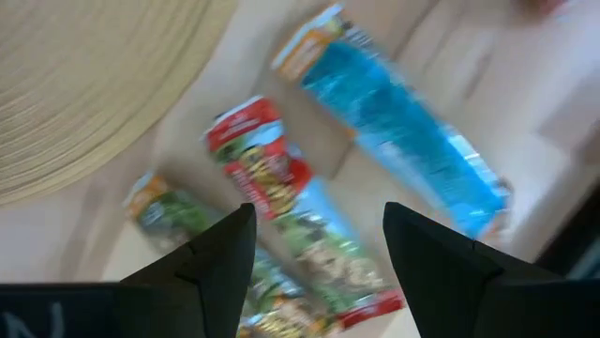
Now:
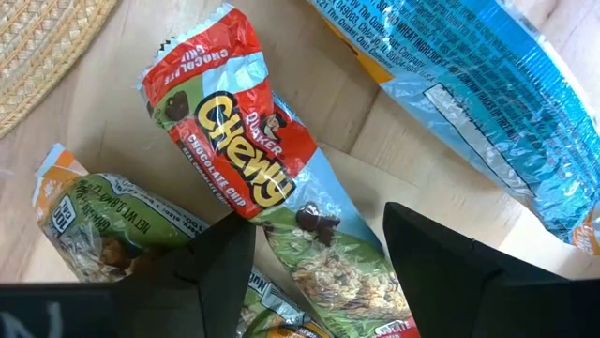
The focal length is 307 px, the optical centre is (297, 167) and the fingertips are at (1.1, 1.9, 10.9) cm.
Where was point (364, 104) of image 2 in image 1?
[343, 148]
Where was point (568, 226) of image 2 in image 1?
[476, 234]
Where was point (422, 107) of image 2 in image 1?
[379, 153]
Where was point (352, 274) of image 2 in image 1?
[337, 259]
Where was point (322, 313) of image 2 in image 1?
[316, 287]
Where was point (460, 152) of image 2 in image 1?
[405, 180]
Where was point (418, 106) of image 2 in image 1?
[377, 152]
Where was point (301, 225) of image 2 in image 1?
[303, 225]
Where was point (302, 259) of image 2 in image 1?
[302, 248]
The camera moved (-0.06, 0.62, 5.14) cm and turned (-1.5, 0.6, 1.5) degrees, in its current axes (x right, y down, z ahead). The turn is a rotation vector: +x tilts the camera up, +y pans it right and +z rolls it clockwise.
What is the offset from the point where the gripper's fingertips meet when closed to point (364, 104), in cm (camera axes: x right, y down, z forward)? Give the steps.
In image 1: (343, 148)
Lens distortion: small
Corrected for the turn = (343, 148) rotated by (1.5, -0.6, -1.5) degrees = (339, 139)
Parallax in y = 139 - 104 = 35 px
Pixels from centre = 139 - 167 = -28 px
Depth = (focal length × move down - pixels from centre × move ahead) / parallax = (307 × 0.62 - (-28) × 5.14) / 35 = (190.34 - (-143.92)) / 35 = 334.26 / 35 = 9.6 cm
Right of the camera = (x - centre x) × depth / focal length = (364 - 297) × 9.6 / 307 = 2.1 cm
Down from the camera = (y - centre y) × depth / focal length = (104 - 167) × 9.6 / 307 = -2.0 cm
From the fingertips = (right, down, depth) - fingertips = (2.1, -2.0, 9.6) - (1.1, 1.9, 10.9) = (1.0, -3.9, -1.3) cm
Between the fingers? no
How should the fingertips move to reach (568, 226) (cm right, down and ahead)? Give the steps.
In image 1: (476, 234)
Lens distortion: small
Corrected for the turn = (476, 234) rotated by (1.5, -0.6, -1.5) degrees = (472, 221)
Parallax in x = 472 - 568 = -96 px
Pixels from centre = 472 - 297 = 175 px
Depth = (focal length × move right - pixels from centre × move ahead) / parallax = (307 × (-0.06) - 175 × 5.14) / (-96) = (-18.42 - 899.5) / (-96) = -917.92 / (-96) = 9.6 cm
Right of the camera ≈ 8.6 cm
Down from the camera ≈ 1.9 cm
From the fingertips = (right, down, depth) - fingertips = (8.6, 1.9, 9.6) - (1.1, 1.9, 10.9) = (7.5, 0.0, -1.3) cm
Between the fingers? no
